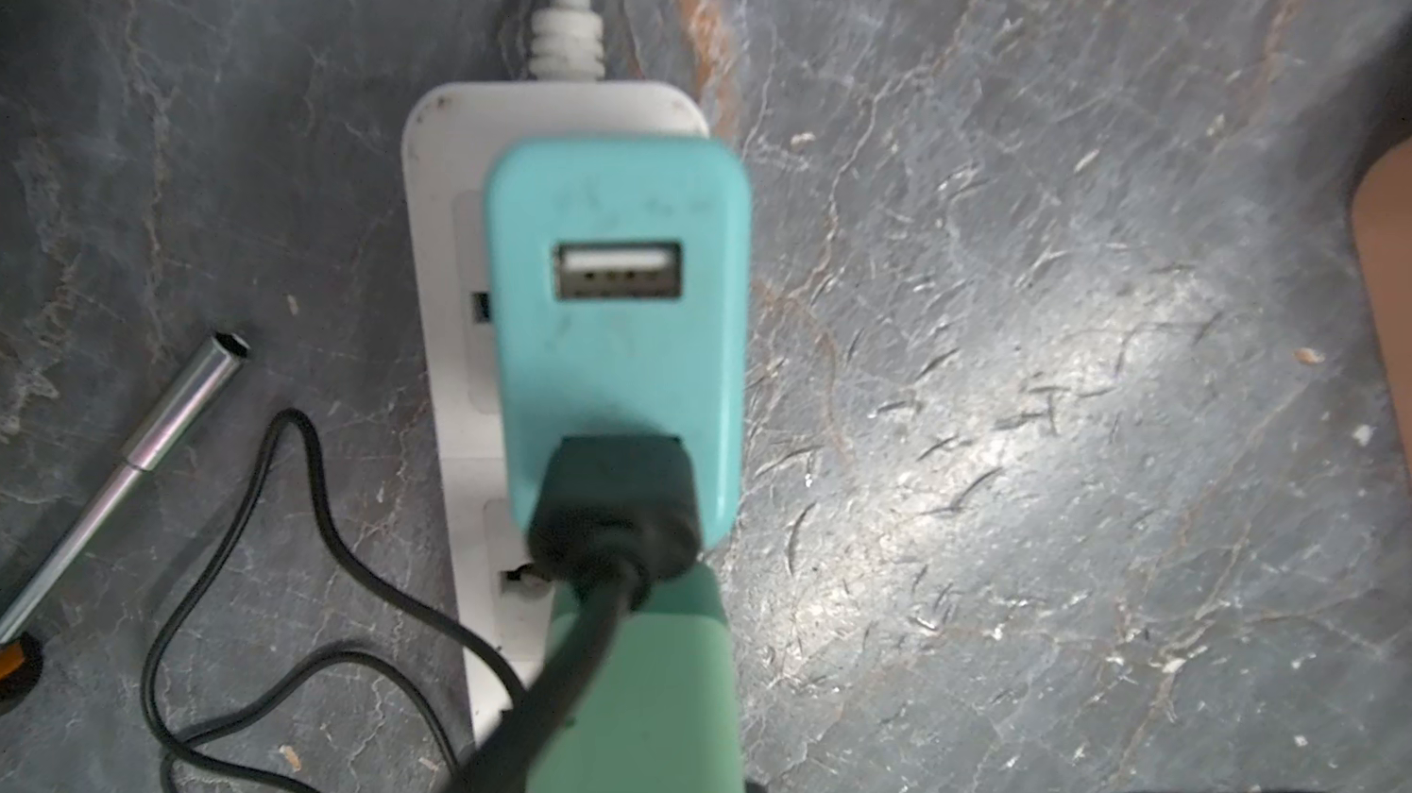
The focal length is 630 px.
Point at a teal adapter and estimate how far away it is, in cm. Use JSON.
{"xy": [617, 219], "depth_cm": 6.9}
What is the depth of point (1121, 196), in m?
0.126
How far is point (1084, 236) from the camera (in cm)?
12.9
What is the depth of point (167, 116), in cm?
12.3
